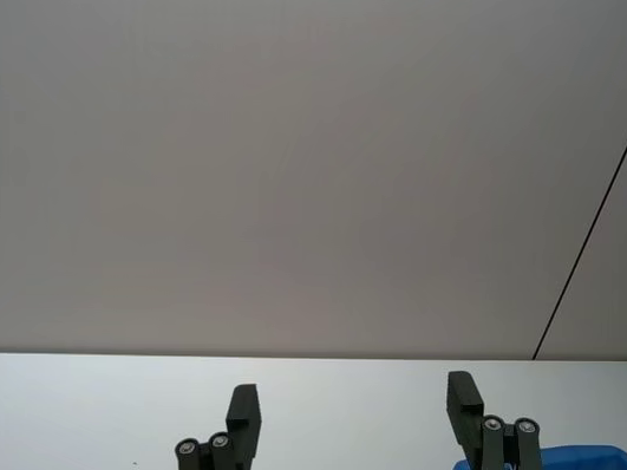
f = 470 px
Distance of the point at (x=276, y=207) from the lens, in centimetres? 47.2 cm
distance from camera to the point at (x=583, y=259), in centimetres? 57.6 cm
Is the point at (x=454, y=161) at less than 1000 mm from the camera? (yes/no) yes
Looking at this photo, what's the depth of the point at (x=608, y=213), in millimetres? 551 mm
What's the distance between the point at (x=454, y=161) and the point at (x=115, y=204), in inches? 13.5 in
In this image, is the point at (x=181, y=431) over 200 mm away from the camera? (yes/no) yes
